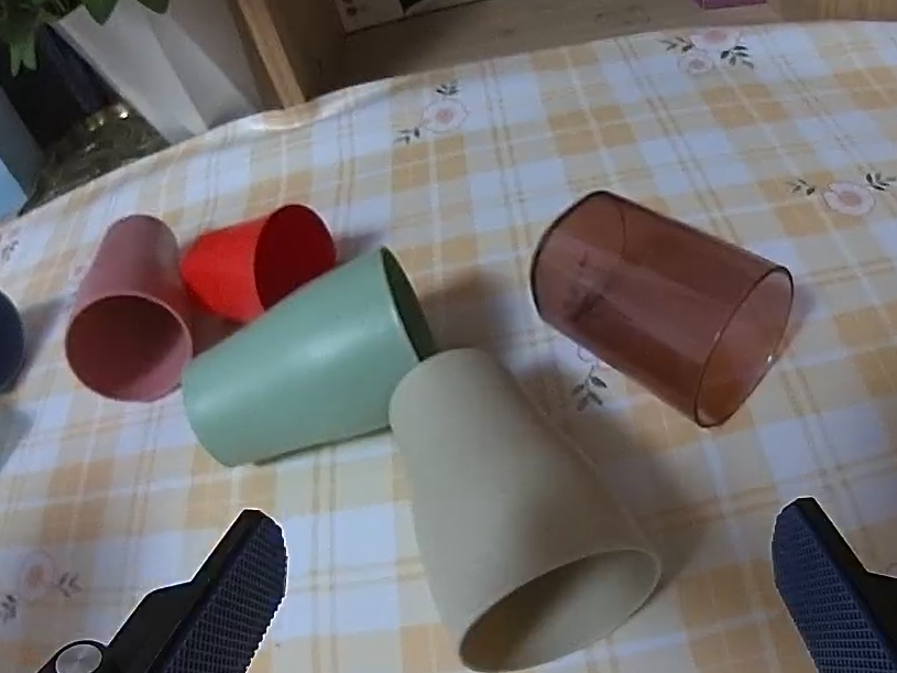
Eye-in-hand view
Question: Would it be a mistake to describe the green cup at (316,371) as being to the left of the beige cup at (536,565) in this photo?
(A) yes
(B) no
Answer: B

Question: Someone says the beige cup at (536,565) is nearer to the camera than the red cup at (243,268). Are they right?
(A) no
(B) yes
Answer: B

Question: In a horizontally flipped copy of this photo, which side would the beige cup at (536,565) be on compared with the pink cup at (127,342), left or right?
(A) left
(B) right
Answer: A

